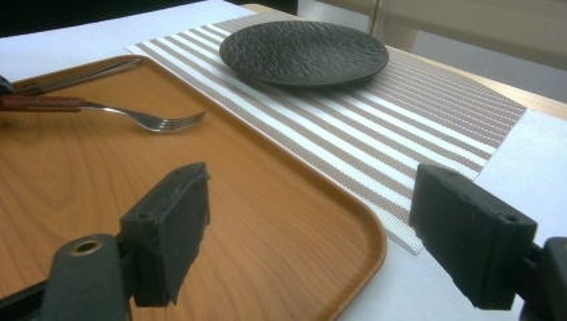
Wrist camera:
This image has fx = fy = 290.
I want the one farther from the camera, the surface at x=482, y=104 or the surface at x=317, y=222.
The surface at x=482, y=104
How far does the surface at x=169, y=122 lie from the point of view of this shot? Round it. Write numbers in words.
Twenty-six centimetres
Distance of the surface at x=70, y=16 from the lens? Round it. Write numbers in words.
Sixty-one centimetres
